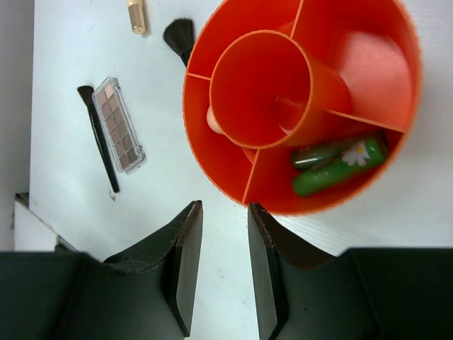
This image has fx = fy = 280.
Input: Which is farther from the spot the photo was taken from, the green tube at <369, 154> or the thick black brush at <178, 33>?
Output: The thick black brush.
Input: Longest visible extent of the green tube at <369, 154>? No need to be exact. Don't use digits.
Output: Seven centimetres.
